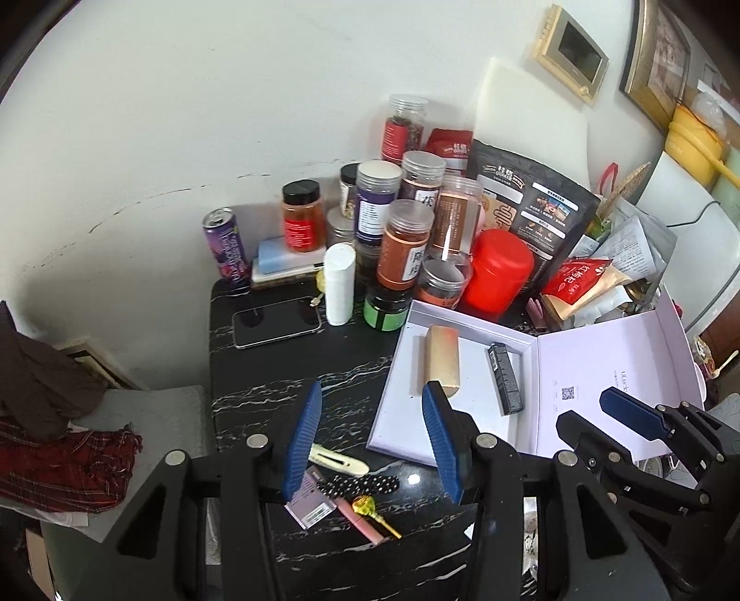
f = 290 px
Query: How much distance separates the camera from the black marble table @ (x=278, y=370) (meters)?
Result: 0.400
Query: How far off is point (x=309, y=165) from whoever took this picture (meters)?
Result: 0.397
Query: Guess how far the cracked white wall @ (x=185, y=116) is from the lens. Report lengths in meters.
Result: 0.262
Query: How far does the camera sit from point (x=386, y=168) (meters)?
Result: 0.337
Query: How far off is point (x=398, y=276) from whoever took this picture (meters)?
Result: 0.384
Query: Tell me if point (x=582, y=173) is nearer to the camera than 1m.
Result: Yes.
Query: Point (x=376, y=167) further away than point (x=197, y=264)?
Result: No.
